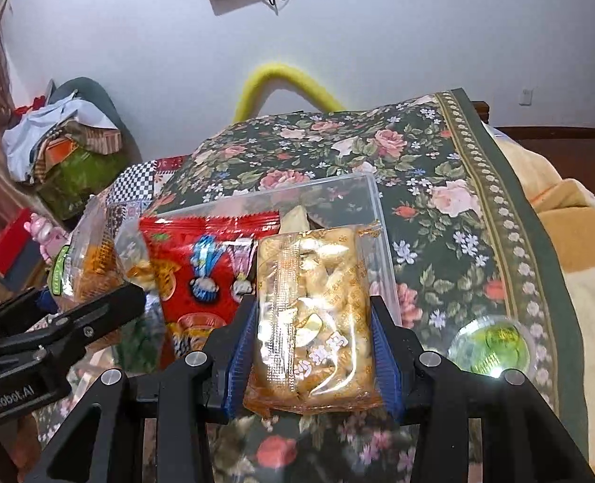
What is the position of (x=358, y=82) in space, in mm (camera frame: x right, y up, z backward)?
(267, 712, -1149)

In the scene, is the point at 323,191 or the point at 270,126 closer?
the point at 323,191

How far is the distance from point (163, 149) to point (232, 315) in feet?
5.29

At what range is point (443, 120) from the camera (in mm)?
384

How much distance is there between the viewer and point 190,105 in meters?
1.28

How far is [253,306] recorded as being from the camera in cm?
10.9

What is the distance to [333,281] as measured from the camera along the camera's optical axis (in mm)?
112

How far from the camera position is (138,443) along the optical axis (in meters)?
0.06

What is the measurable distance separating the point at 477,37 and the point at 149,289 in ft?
4.83

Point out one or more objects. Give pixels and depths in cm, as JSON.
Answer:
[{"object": "green jelly cup", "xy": [493, 340], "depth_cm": 13.9}, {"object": "red snack bag", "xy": [205, 278], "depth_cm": 15.8}, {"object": "yellow curved bar", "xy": [280, 71], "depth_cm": 112.5}]

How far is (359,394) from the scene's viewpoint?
0.300 feet

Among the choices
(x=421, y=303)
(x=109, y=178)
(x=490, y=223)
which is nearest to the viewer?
(x=421, y=303)

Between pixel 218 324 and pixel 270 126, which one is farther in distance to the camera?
pixel 270 126

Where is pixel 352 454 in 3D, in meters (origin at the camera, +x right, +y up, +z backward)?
(0.033, -0.137, -0.148)

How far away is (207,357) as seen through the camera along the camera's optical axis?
0.254 ft

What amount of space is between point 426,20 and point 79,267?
137.3cm

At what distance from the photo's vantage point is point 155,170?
2.692ft

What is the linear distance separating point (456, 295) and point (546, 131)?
1.70 m
